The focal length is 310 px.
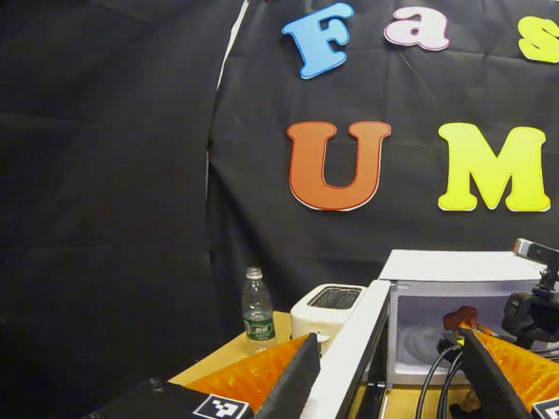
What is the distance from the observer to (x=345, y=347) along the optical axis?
210 millimetres

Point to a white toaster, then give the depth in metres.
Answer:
[330,306], 0.481 metres

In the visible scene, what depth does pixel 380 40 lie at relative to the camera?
821mm

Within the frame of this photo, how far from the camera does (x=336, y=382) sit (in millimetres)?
160

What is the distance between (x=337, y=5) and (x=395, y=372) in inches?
49.10

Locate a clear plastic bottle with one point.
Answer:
(257,312)

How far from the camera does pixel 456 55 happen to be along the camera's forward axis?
2.363 feet

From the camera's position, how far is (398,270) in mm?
432

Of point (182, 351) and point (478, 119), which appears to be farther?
point (182, 351)

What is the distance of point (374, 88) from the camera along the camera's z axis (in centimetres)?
82.4

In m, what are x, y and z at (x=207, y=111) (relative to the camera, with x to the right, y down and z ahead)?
(-0.245, -0.332, 0.898)

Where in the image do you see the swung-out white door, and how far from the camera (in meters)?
[340,390], 0.148 meters

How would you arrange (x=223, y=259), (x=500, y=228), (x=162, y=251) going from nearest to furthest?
(x=500, y=228) → (x=162, y=251) → (x=223, y=259)

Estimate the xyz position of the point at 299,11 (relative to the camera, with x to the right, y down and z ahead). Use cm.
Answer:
(-0.9, -82.5, 93.0)

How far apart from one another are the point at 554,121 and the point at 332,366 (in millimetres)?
953

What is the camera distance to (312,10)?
913mm

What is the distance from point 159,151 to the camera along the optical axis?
0.79 meters

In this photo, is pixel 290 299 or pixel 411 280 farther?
pixel 290 299

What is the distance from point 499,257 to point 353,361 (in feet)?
1.54

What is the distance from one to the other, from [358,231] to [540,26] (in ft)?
3.43
